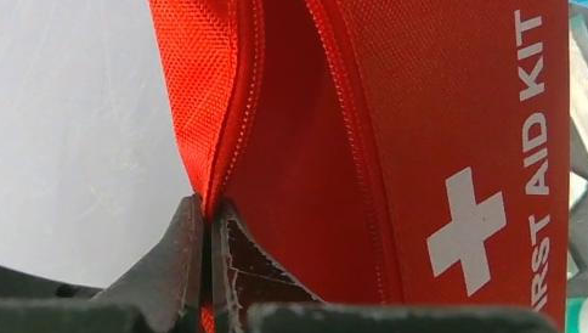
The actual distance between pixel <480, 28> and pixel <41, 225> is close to 61.6 cm.
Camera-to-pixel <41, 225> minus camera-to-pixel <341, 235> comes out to 48.2 cm.
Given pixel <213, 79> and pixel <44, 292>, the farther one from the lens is pixel <44, 292>.
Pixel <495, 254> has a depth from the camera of 17.1 cm.
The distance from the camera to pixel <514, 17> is 15.5 cm.
